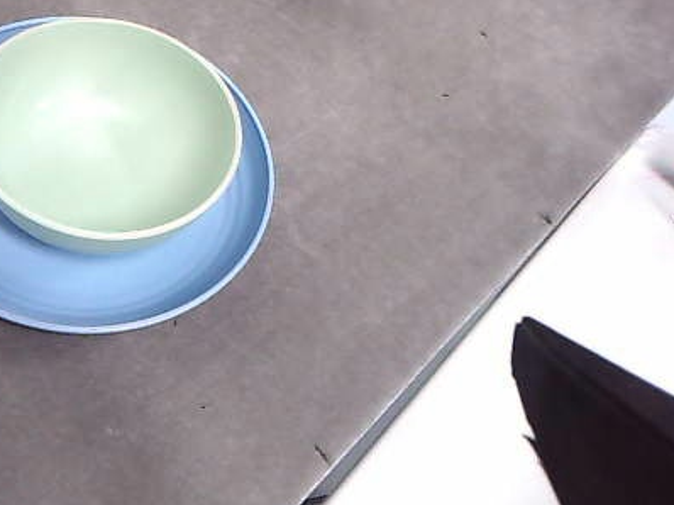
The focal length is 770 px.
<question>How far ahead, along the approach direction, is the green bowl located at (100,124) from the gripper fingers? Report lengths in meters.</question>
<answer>0.313 m.</answer>
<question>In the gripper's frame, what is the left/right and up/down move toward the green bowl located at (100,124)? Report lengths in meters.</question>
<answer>The in-plane displacement from the gripper axis to the green bowl located at (100,124) amounts to 0.076 m to the left and 0.065 m down.</answer>
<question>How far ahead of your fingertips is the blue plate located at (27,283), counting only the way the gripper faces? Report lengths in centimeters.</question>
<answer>22.9 cm along the approach axis.</answer>
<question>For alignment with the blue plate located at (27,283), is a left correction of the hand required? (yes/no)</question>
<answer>Yes</answer>
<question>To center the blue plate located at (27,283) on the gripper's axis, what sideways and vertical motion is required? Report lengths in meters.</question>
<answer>Go 0.101 m to the left and 0.120 m down.</answer>
